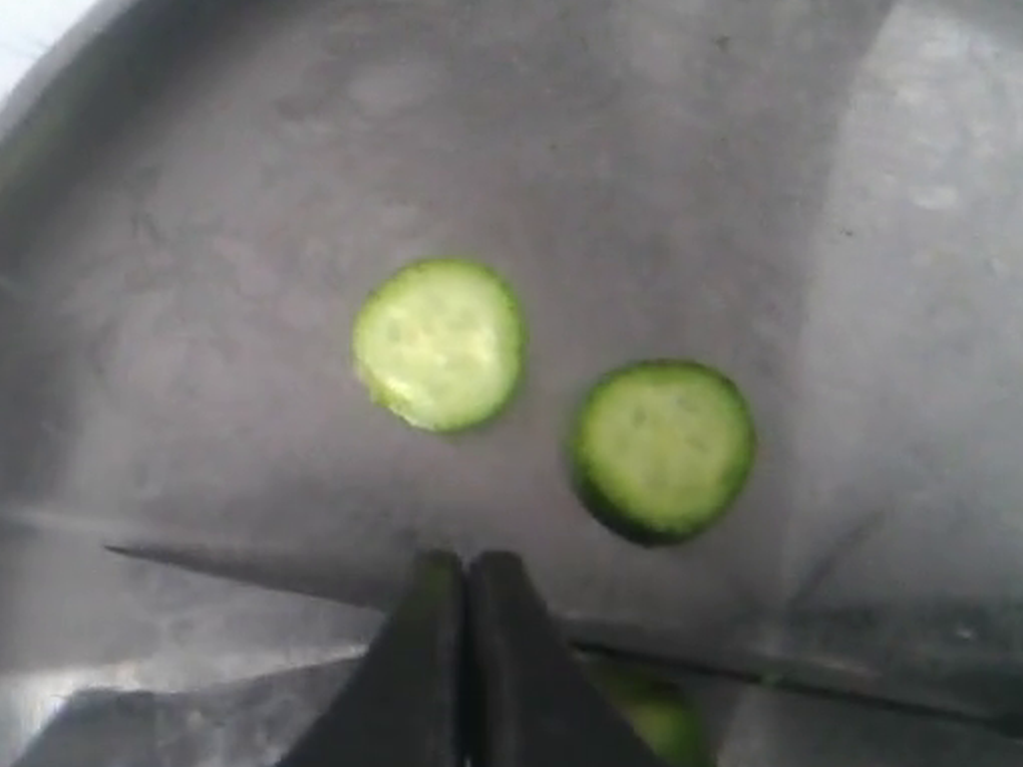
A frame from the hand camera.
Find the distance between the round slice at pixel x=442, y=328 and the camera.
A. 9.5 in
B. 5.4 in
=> B. 5.4 in
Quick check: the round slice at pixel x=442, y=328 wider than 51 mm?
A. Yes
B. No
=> B. No
